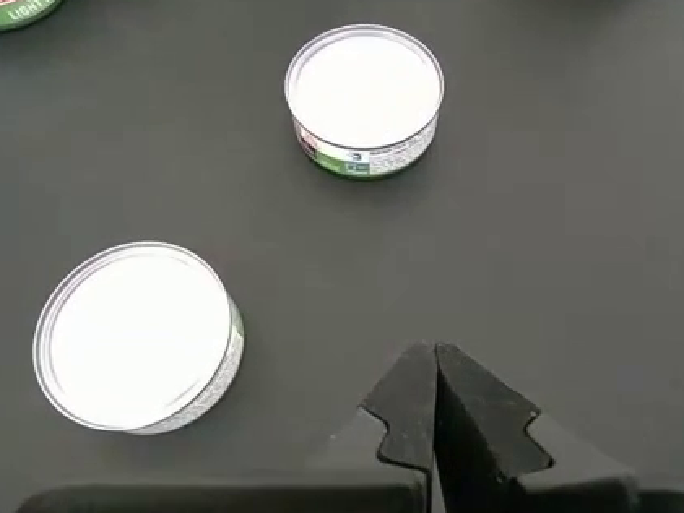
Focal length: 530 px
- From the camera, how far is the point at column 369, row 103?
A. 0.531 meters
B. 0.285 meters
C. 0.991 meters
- B. 0.285 meters
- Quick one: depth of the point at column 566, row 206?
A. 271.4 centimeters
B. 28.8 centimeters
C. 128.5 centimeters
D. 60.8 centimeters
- B. 28.8 centimeters
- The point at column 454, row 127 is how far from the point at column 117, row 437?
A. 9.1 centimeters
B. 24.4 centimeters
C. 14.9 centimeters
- B. 24.4 centimeters
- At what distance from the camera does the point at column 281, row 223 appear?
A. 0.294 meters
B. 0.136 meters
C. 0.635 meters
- A. 0.294 meters
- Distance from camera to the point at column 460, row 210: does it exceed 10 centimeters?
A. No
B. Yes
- B. Yes
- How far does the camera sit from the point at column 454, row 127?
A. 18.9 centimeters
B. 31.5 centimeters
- B. 31.5 centimeters
